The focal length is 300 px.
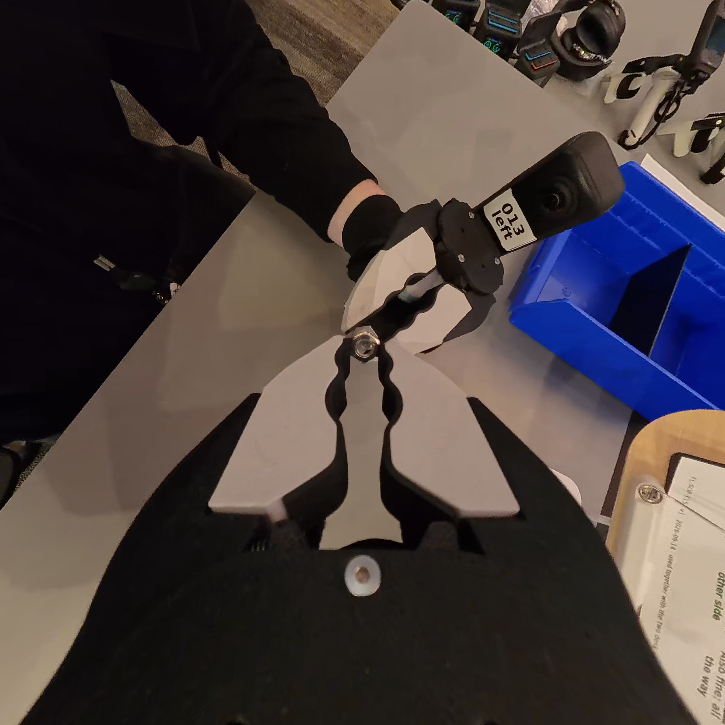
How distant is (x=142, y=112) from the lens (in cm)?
112.7

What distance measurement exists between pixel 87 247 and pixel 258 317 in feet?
0.502

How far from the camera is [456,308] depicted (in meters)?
0.208

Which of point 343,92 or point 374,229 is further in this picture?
point 343,92

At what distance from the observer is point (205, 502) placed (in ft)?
0.213

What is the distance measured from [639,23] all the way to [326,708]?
121.9cm

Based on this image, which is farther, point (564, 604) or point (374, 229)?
point (374, 229)

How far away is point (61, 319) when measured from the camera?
0.266 meters

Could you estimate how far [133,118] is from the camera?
112.0 centimetres

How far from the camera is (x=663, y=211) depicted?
0.375 metres

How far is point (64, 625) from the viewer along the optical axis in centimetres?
26.6

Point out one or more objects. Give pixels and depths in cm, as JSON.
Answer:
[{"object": "silver nut", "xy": [365, 346], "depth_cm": 14.5}, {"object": "black sleeve", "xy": [274, 137], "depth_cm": 30.4}, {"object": "wooden board", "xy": [656, 444], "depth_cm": 22.2}]

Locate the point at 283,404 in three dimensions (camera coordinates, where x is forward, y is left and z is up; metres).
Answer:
(0.091, 0.024, -0.013)

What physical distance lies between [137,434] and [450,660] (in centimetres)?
35.1

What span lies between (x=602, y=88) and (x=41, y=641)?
1.178 m

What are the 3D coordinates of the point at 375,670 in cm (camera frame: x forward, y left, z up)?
(4.1, -0.2, -4.1)

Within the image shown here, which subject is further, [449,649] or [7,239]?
[7,239]

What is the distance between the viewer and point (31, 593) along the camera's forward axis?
0.870 feet
